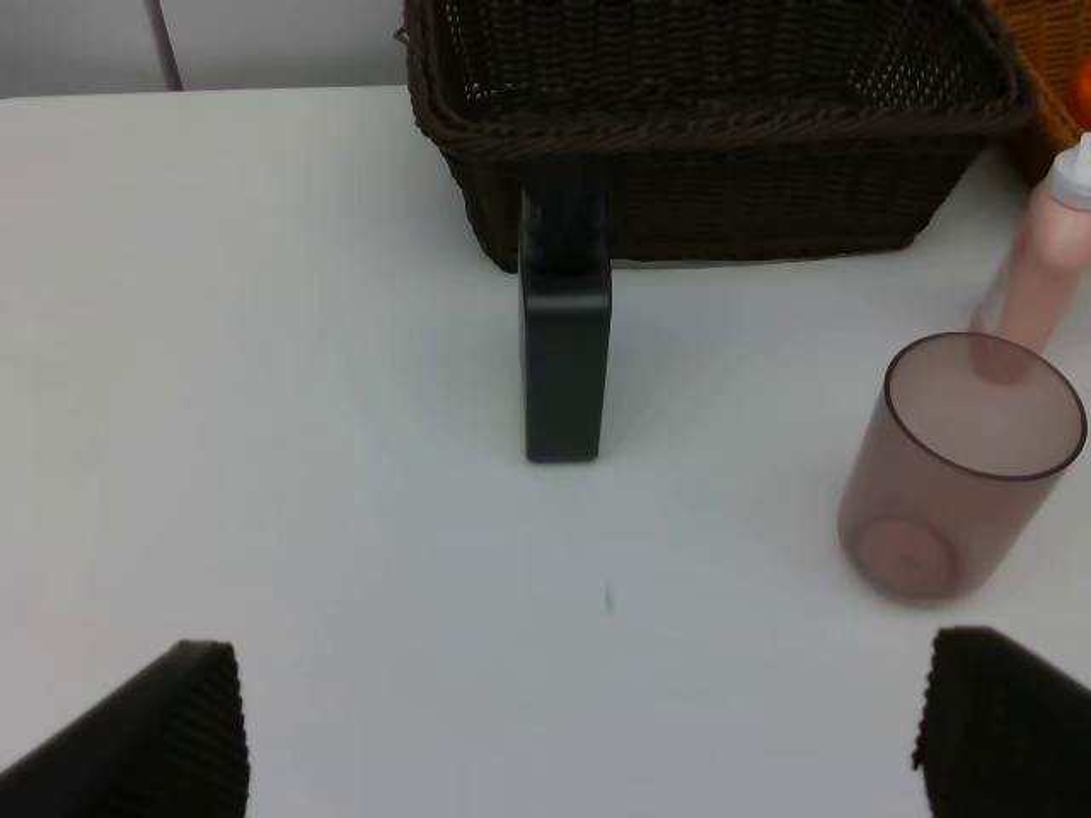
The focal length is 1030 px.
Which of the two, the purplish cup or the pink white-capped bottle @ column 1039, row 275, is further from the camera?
pink white-capped bottle
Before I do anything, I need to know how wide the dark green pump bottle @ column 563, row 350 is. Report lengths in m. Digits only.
0.033
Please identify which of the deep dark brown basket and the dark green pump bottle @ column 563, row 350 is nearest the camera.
dark green pump bottle
